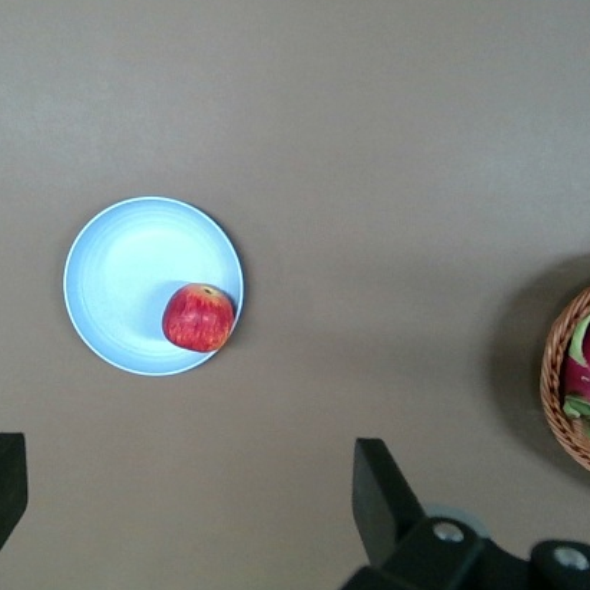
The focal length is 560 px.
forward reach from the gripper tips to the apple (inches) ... 15.8
